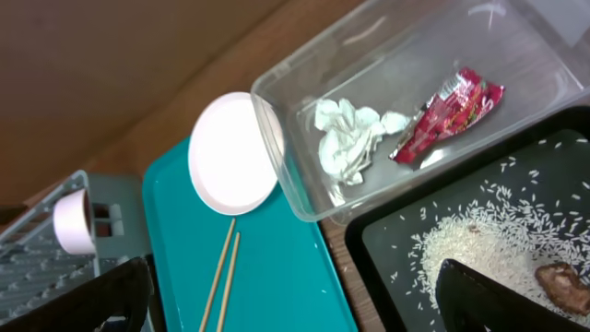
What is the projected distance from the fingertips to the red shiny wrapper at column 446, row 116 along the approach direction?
Close to 0.257 m.
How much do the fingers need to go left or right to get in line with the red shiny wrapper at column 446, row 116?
Roughly 0.172 m to the right for the red shiny wrapper at column 446, row 116.
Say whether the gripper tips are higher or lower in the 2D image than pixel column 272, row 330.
The gripper tips are higher in the 2D image.
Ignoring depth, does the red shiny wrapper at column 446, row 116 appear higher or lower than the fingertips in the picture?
In the picture, the red shiny wrapper at column 446, row 116 appears higher than the fingertips.
